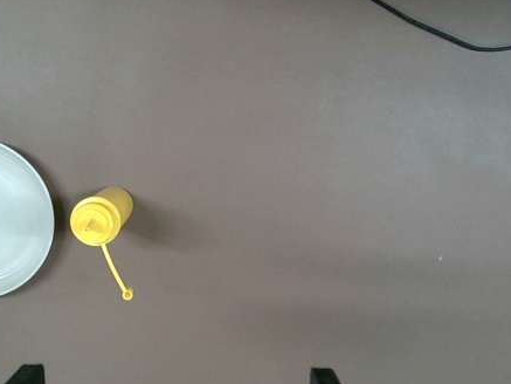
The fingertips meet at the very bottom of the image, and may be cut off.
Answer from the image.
<question>Can you tell me how I should move the hand, sideways, vertically and forward or back, to get to the yellow squeeze bottle?
1. left: 9 cm / down: 3 cm / forward: 26 cm 2. left: 9 cm / up: 3 cm / forward: 26 cm 3. right: 9 cm / up: 3 cm / forward: 26 cm 4. right: 9 cm / down: 3 cm / forward: 26 cm</question>
<answer>2</answer>
